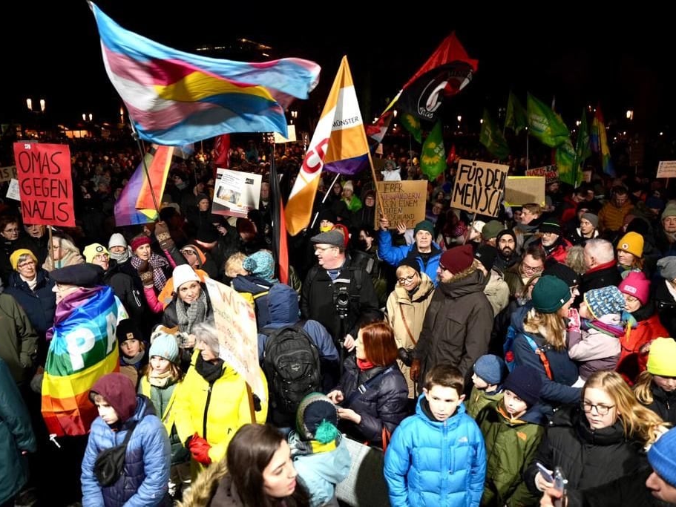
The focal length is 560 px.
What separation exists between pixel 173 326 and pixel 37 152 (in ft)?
9.13

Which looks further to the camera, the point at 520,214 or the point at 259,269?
the point at 520,214

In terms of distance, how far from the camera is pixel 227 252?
8106mm

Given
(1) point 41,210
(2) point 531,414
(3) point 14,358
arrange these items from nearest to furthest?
(2) point 531,414 < (3) point 14,358 < (1) point 41,210

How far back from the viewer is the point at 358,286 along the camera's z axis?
18.3ft

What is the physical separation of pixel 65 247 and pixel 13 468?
10.1ft

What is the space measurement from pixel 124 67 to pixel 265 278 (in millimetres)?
2117

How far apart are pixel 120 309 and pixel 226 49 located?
7811 centimetres

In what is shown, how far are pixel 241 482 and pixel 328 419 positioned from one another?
0.93m

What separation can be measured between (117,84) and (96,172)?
50.9 ft

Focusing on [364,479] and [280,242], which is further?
[280,242]

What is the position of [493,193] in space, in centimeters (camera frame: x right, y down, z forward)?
(202, -78, 731)

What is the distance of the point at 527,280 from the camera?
575cm

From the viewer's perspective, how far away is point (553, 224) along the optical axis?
6853 millimetres

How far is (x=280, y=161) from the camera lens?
2318 cm

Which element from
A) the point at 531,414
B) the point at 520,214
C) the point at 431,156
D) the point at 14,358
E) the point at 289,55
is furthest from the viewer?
the point at 289,55

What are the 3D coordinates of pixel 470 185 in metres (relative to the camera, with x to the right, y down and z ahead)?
(1.79, -0.92, 7.57)

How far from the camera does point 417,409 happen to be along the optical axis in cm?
348

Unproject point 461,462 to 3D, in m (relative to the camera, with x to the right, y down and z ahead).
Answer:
(0.74, 1.26, 3.38)

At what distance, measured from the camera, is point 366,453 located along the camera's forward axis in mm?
4055

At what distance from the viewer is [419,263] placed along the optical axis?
6.37m

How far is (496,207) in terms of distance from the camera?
7262 mm
